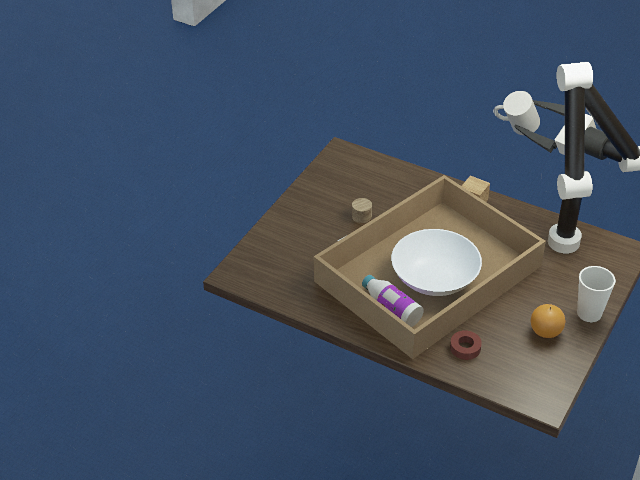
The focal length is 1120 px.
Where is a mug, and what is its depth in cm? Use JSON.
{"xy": [519, 111], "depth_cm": 264.2}
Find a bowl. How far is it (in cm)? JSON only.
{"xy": [436, 261], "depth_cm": 246.6}
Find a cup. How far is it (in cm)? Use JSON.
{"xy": [594, 292], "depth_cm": 226.8}
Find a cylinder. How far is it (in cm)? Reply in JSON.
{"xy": [361, 210], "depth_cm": 254.8}
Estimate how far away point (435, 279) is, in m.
2.427
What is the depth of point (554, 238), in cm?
248.0
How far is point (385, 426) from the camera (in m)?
3.031
